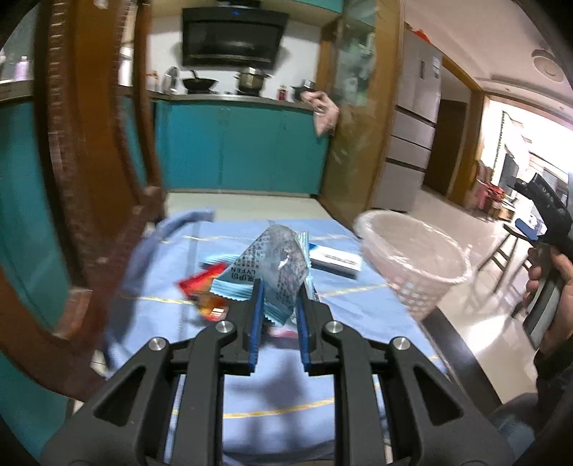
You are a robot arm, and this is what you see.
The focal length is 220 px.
1. How far into the scene is the spot at pixel x=454, y=165, counting from the camera?
about 2.97 meters
2. Need depth of the spot at pixel x=121, y=335 from the camera.
about 0.19 meters
3. For this image, determine the depth of the spot at pixel x=361, y=180.
about 1.25 meters
4. Between the spot at pixel x=365, y=128 and the spot at pixel x=435, y=204, which is nearer the lens?
the spot at pixel x=365, y=128
5. Camera distance of the spot at pixel x=280, y=268?
about 0.11 meters
6. What is the distance between the camera and the spot at pixel x=342, y=55?
about 1.34 meters
